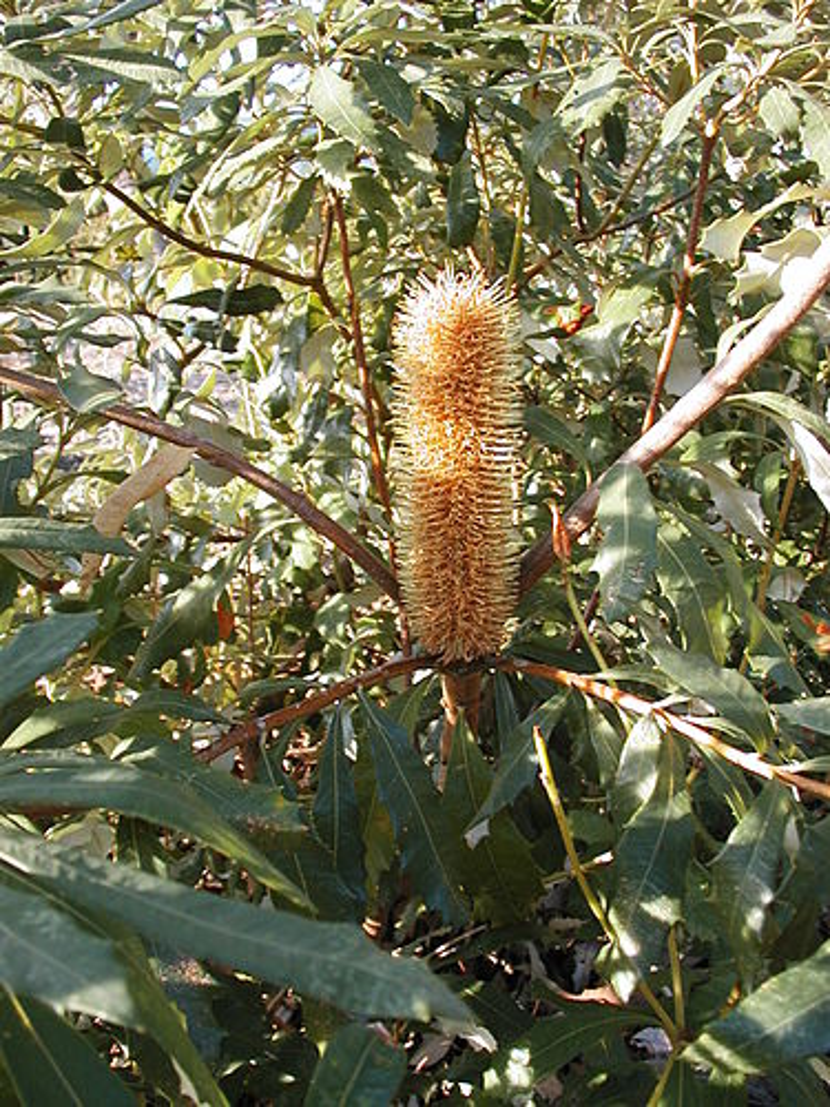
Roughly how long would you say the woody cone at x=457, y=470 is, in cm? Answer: approx. 20.2 centimeters
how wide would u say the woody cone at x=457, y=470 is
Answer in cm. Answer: approx. 4.8 centimeters
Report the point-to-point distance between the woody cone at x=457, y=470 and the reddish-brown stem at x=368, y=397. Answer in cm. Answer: approx. 12.2 centimeters
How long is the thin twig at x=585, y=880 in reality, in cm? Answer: approx. 12.3 centimeters
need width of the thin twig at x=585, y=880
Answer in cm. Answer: approx. 0.4 centimeters
